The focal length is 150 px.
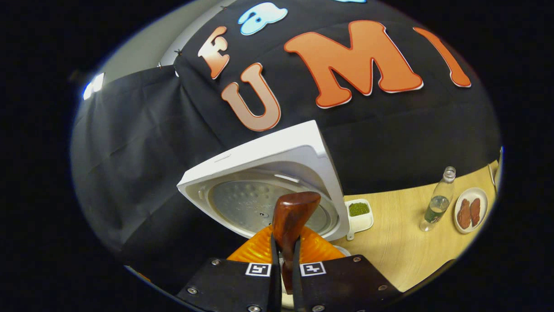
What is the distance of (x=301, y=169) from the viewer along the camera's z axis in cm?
12.1

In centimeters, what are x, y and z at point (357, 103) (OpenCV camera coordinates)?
(23.5, -17.7, 35.4)

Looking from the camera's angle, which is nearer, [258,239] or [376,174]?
[258,239]

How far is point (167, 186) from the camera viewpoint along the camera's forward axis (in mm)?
606

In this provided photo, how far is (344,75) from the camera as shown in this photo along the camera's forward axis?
324 millimetres

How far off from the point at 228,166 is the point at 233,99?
543 millimetres

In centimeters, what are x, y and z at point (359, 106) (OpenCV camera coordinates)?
(24.0, -16.8, 35.6)

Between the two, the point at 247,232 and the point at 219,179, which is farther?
the point at 247,232

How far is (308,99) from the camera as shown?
16.65 inches

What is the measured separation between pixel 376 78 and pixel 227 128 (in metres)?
0.665

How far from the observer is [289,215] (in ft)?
0.286

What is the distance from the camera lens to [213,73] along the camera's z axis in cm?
53.6

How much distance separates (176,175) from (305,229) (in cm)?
80.7

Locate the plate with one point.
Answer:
[484, 198]

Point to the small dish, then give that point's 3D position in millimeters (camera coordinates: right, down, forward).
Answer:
[357,219], at (254, 228, 369)

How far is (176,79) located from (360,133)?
1090mm

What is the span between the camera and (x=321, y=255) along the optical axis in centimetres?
7.7

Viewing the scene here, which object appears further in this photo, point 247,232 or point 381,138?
point 381,138

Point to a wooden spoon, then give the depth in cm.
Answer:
(289, 219), 8.8 cm

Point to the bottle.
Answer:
[437,201]

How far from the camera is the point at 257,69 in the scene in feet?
1.426
